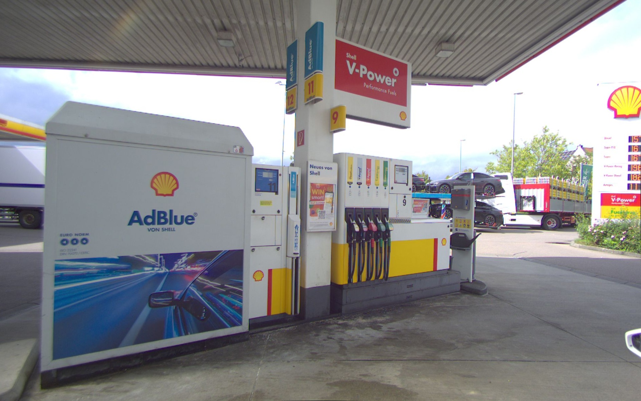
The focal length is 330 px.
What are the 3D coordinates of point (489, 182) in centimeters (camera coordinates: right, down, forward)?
(1066, -122, 2105)

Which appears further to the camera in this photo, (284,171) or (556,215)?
(556,215)

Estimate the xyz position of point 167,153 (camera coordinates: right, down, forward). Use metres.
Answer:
(-1.49, -0.46, 3.14)

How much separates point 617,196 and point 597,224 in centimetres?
274

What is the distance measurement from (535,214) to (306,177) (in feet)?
80.7

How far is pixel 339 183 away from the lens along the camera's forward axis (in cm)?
440

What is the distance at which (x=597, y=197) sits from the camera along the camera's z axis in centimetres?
1491

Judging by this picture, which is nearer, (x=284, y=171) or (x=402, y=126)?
(x=284, y=171)

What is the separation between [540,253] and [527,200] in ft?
47.2

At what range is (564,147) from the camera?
190 ft

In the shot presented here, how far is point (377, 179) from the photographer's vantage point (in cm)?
480

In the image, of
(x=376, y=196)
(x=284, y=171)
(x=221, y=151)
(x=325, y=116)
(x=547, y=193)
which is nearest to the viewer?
(x=221, y=151)

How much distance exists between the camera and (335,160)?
4.48 m

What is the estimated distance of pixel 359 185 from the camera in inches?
181

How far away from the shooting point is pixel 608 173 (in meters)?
14.8

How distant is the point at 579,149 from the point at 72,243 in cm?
7718

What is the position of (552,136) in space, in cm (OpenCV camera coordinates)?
(4077, -1130, 5840)

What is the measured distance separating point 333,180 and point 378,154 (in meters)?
0.84

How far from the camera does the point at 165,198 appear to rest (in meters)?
3.16

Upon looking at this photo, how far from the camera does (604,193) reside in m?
14.8

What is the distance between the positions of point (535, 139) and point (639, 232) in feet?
188

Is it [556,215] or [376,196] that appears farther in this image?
[556,215]

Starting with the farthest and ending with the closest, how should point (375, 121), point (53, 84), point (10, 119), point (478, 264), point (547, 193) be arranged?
point (547, 193)
point (10, 119)
point (478, 264)
point (375, 121)
point (53, 84)
